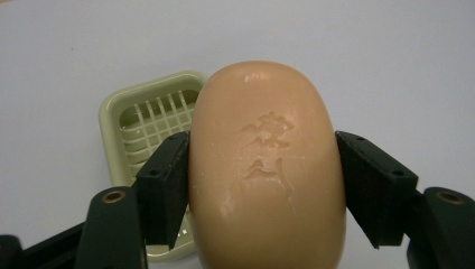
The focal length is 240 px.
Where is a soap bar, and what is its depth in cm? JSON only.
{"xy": [266, 188], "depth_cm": 7.2}
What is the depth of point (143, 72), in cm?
22.1
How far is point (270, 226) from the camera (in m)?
0.070
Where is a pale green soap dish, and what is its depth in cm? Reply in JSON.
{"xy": [146, 112], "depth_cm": 18.6}
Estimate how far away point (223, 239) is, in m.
0.071
